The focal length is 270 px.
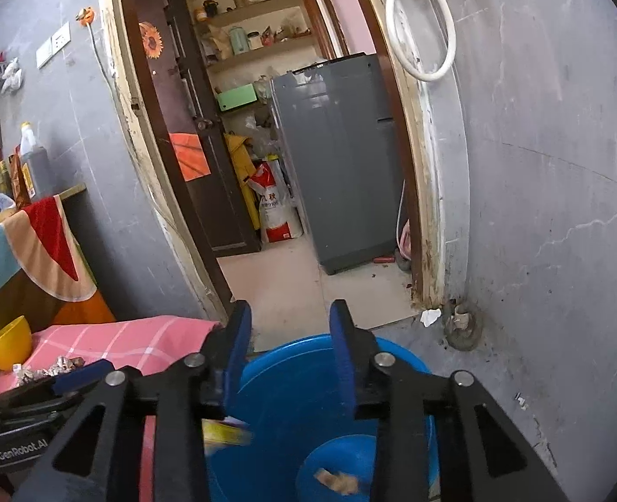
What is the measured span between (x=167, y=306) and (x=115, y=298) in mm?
212

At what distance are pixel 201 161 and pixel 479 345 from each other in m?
1.51

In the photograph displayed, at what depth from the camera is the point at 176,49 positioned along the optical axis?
40.88 inches

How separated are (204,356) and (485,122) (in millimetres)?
679

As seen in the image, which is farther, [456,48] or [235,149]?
[235,149]

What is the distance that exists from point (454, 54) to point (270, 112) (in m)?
1.11

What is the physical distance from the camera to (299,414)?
14.87 inches

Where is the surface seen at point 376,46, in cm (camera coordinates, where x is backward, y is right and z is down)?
(-57.6, 20.3, -56.6)

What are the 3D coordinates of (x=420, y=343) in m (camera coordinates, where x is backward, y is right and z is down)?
(-0.748, 0.349, 0.287)

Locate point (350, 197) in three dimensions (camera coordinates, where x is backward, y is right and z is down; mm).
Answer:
(-1037, 168, -209)

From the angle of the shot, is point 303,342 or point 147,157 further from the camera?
point 147,157

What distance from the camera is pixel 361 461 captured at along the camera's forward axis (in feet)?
1.21

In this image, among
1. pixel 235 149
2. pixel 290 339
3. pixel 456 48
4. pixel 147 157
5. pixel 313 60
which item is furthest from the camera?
pixel 313 60

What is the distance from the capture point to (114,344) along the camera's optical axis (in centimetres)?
28.6

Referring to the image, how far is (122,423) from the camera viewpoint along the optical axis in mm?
49

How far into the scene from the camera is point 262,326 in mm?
1015

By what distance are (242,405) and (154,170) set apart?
0.59 meters

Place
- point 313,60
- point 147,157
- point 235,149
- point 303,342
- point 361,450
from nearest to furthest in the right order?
point 303,342, point 361,450, point 147,157, point 235,149, point 313,60

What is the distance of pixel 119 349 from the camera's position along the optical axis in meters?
0.28

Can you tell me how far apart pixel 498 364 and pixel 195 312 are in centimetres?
93.7

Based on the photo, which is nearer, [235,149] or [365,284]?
[365,284]

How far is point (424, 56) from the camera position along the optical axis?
484mm

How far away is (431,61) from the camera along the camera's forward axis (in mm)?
487
